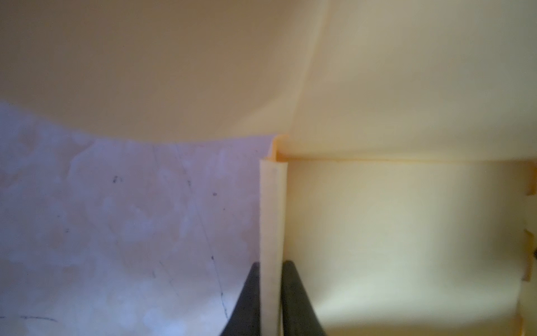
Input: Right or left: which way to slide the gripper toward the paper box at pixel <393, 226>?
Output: Pretty sure it's right.
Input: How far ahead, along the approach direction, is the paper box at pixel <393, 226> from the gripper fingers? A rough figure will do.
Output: Around 1 cm to go.
